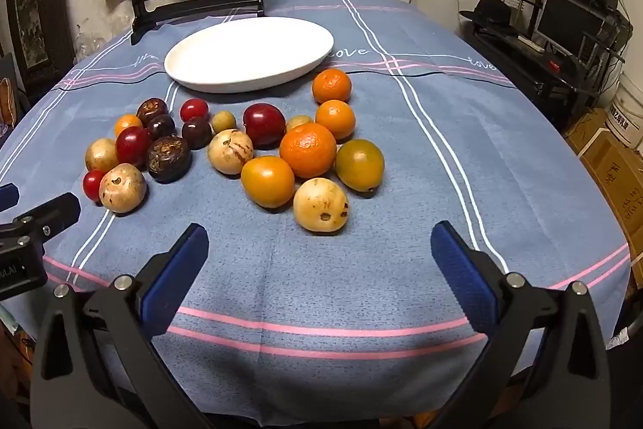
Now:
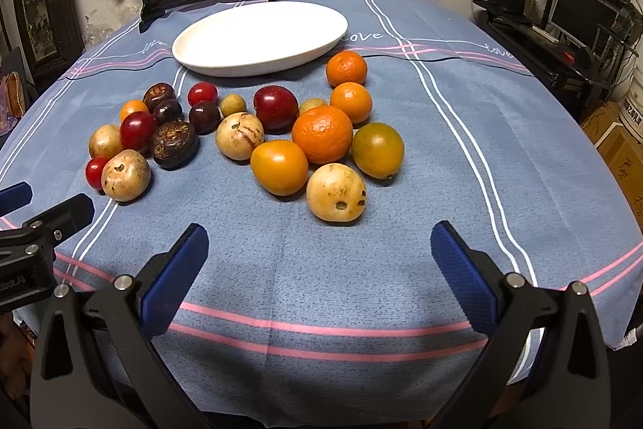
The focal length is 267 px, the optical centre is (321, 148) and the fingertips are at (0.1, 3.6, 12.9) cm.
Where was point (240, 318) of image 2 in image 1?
[234, 320]
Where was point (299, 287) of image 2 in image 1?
[287, 291]
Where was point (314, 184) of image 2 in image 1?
[300, 197]
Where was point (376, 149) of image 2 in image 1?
[358, 164]
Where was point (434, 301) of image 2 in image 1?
[412, 304]
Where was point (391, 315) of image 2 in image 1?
[373, 317]
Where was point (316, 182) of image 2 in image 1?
[302, 195]
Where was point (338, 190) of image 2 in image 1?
[322, 202]
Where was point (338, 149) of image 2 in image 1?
[322, 164]
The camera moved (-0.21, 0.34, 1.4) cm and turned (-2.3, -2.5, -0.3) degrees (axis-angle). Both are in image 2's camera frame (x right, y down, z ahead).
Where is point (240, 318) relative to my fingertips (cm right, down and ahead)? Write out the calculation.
In image 1: (234, 320)
Lens distortion: too large to triangulate
Estimated depth: about 11.3 cm
Right of the camera: about -4.2 cm
Down from the camera: about 8.7 cm
Offset = (right, down, depth) - fingertips = (-4.2, 8.7, 11.3) - (0.1, 3.6, 12.9) = (-4.3, 5.1, -1.6) cm
Is that point where the fingertips would close? no
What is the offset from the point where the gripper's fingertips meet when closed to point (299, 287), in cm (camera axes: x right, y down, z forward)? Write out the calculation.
In image 1: (287, 291)
Lens distortion: too large to triangulate
Estimated depth: about 13.1 cm
Right of the camera: about -1.2 cm
Down from the camera: about 7.5 cm
Offset = (right, down, depth) - fingertips = (-1.2, 7.5, 13.1) - (0.1, 3.6, 12.9) = (-1.3, 3.9, 0.2) cm
Is that point where the fingertips would close? no
